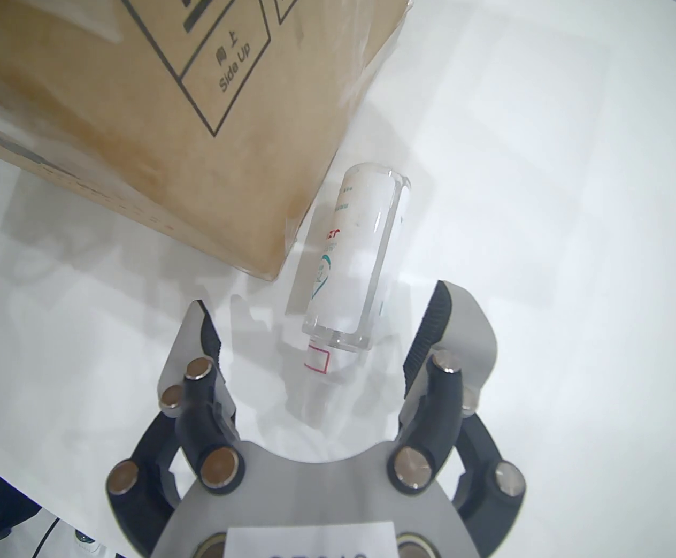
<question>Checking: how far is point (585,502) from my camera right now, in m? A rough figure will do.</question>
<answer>0.15 meters</answer>
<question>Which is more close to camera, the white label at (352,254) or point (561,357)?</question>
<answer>the white label at (352,254)</answer>
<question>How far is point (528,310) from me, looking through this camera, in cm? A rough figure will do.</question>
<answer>16 centimeters</answer>
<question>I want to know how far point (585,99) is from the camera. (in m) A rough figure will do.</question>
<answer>0.19 meters</answer>
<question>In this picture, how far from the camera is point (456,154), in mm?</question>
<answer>182 millimeters</answer>
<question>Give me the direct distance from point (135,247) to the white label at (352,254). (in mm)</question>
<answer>159 millimeters</answer>
